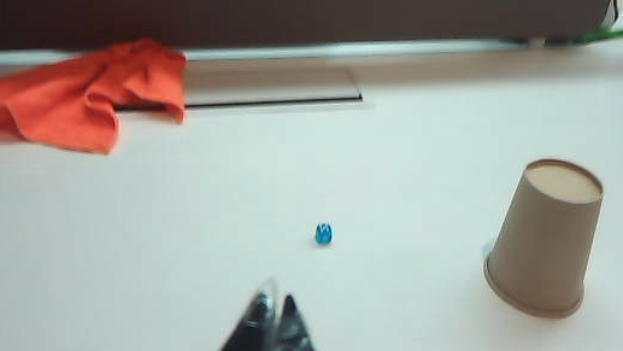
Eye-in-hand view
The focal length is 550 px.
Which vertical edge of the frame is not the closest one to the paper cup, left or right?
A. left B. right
A.
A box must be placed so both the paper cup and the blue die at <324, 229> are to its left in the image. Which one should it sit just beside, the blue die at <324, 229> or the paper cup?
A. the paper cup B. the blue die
A.
